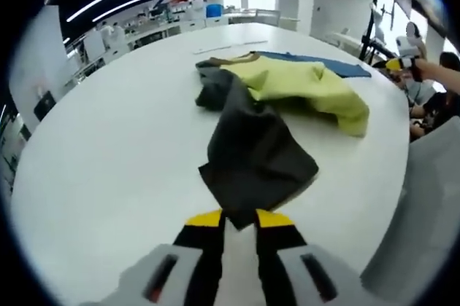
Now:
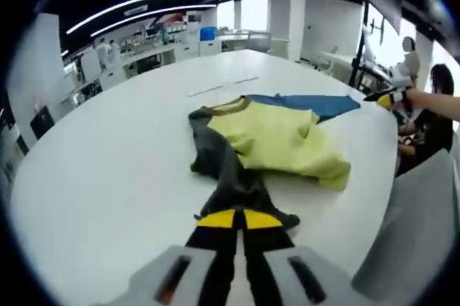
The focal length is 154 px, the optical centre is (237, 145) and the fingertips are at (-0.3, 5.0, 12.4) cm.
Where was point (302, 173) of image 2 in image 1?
[320, 107]
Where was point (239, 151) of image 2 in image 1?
[250, 85]
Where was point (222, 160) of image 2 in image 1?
[232, 89]
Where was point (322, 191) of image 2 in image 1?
[341, 134]
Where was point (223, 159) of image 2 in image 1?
[232, 89]
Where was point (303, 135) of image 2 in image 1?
[317, 74]
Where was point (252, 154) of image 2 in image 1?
[264, 87]
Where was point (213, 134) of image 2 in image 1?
[222, 72]
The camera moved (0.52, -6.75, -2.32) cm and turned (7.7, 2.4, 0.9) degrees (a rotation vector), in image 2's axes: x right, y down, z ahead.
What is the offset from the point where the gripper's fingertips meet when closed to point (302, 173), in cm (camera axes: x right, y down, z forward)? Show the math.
In image 1: (320, 107)
Lens distortion: too large to triangulate
Estimated depth ≈ 19.9 cm
Right of the camera ≈ 9.0 cm
Down from the camera ≈ 3.8 cm
From the fingertips = (right, down, depth) − fingertips = (9.0, 3.8, 19.9) − (-0.3, 5.0, 12.4) = (9.3, -1.2, 7.5) cm
If I closed now, would that point be between the fingertips? no
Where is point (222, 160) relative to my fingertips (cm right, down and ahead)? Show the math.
In image 1: (232, 89)
Lens distortion: small
Corrected for the turn = (232, 89) rotated by (-7.7, -2.4, -0.9) degrees = (225, 112)
Parallax in y = 112 − 160 = -48 px
Pixels from centre = 112 − 145 = -33 px
Depth = (focal length × move down − pixels from centre × move ahead) ÷ parallax = (154 × (-6.75) − (-33) × (-2.32)) ÷ (-48) = (-1039.5 − 76.56) ÷ (-48) = -1116.06 ÷ (-48) = 23.3 cm
Right of the camera = (x − centre x) × depth ÷ focal length = (222 − 237) × 23.3 ÷ 154 = -2.3 cm
Down from the camera = (y − centre y) × depth ÷ focal length = (160 − 145) × 23.3 ÷ 154 = 2.3 cm
From the fingertips = (right, down, depth) − fingertips = (-2.3, 2.3, 23.3) − (-0.3, 5.0, 12.4) = (-2.0, -2.7, 10.9) cm
If I closed now, would that point be between the fingertips? no
